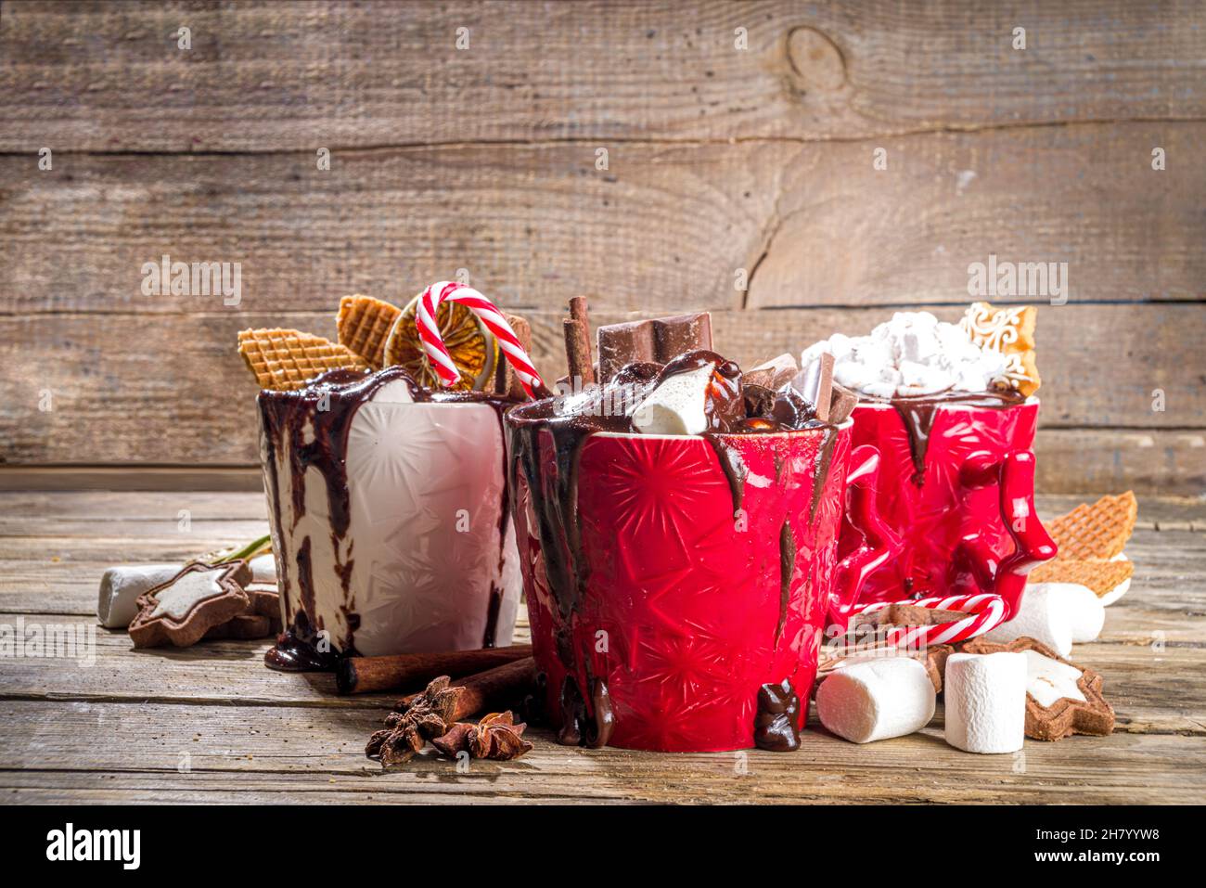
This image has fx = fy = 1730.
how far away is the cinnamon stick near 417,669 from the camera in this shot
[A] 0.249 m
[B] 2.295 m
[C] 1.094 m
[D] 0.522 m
D

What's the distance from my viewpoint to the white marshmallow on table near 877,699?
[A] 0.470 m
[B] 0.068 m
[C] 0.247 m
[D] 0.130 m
A

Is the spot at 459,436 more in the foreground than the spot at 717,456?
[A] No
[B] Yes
A

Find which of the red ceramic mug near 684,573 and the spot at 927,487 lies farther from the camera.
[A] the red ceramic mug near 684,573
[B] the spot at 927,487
B

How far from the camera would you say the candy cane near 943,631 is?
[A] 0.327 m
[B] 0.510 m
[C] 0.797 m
B

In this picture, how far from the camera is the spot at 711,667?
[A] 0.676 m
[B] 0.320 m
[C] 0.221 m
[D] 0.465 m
D

